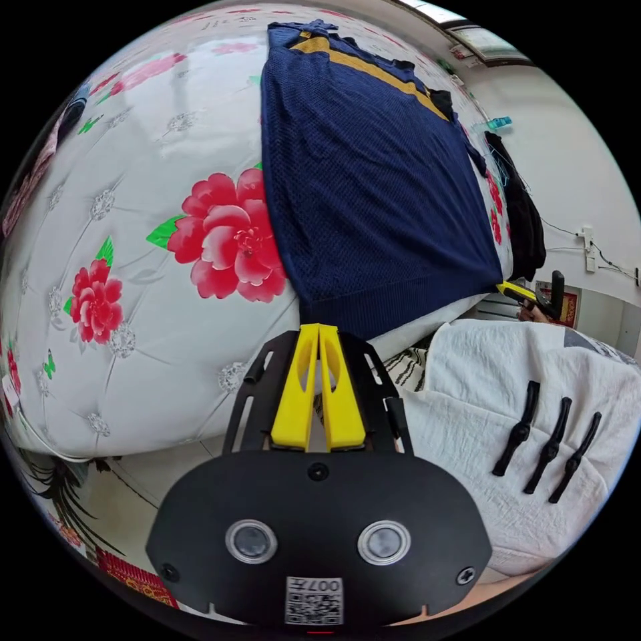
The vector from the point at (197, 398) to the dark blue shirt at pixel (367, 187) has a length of 30.4 cm.
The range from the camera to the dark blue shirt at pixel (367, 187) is 19.1 cm.
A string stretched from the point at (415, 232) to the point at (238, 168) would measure 23.7 cm.
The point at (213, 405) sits 16.1 cm from the camera.
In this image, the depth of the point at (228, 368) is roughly 16.2 cm.
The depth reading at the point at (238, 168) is 13.4 cm.
